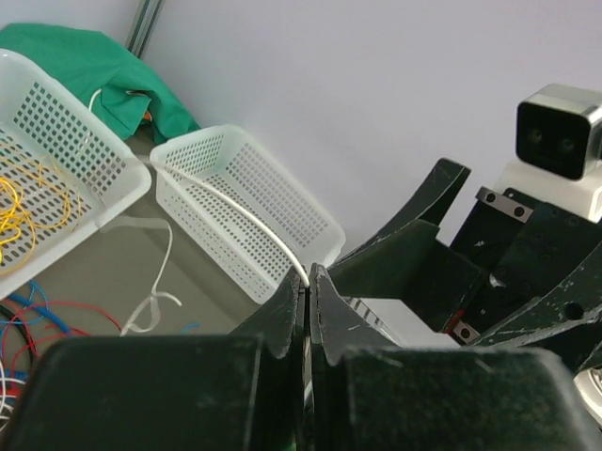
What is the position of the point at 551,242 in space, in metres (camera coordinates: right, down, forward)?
(0.131, 0.009, 0.193)

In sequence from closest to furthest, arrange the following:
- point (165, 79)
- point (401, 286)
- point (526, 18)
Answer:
point (401, 286)
point (526, 18)
point (165, 79)

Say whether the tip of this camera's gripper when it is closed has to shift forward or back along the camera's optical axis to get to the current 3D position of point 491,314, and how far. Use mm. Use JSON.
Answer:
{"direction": "forward", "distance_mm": 71}

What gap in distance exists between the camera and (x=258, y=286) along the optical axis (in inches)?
24.83

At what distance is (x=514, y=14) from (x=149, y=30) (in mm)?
682

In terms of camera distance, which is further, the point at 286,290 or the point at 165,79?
the point at 165,79

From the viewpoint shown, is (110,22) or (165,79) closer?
(110,22)

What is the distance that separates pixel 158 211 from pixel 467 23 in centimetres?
59.1

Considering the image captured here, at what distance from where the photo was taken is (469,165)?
2.085 ft

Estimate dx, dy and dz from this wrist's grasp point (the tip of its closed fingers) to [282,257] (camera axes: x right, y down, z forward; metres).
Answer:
(-0.050, 0.048, 0.627)

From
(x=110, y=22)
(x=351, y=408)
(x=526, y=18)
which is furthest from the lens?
(x=110, y=22)

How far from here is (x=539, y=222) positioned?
0.199 metres

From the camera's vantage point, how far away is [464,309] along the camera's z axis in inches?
8.98

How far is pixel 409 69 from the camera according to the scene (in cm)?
60.8

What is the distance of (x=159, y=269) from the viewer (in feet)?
1.941

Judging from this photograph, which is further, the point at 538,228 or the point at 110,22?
the point at 110,22

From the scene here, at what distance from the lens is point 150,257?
0.595 metres

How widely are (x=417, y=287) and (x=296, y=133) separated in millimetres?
553

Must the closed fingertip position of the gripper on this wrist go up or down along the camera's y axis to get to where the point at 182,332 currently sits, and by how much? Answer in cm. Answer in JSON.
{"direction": "down", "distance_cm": 14.2}

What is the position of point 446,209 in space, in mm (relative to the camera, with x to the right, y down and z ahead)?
(90, -10, 234)

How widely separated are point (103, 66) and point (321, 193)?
0.451 meters

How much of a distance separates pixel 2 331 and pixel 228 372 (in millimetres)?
531

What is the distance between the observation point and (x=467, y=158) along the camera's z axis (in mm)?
632

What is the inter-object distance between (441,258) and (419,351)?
0.718ft

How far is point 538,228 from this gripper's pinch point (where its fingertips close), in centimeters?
13.7

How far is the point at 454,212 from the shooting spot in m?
0.678

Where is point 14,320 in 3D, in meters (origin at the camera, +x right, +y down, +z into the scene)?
(-0.349, 0.114, 0.435)
